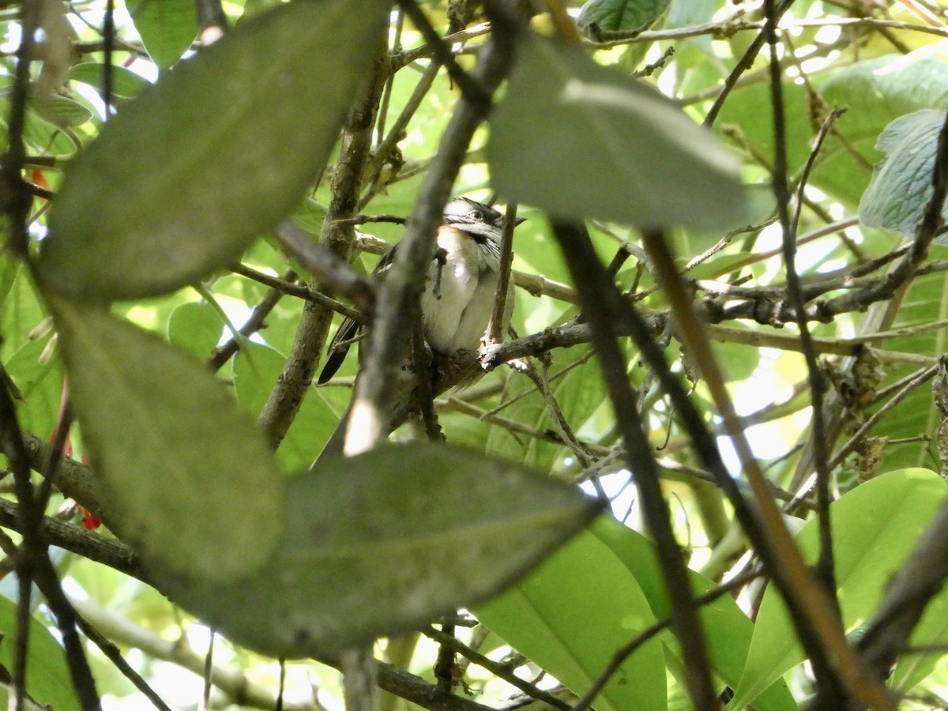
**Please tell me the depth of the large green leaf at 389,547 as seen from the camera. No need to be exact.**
33 cm

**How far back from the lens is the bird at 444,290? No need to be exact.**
73 cm

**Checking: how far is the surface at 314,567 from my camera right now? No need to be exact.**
33 cm

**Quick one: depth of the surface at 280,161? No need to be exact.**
33 cm

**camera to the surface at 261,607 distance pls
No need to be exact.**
33 cm

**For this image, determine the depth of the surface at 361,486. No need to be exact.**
33 cm

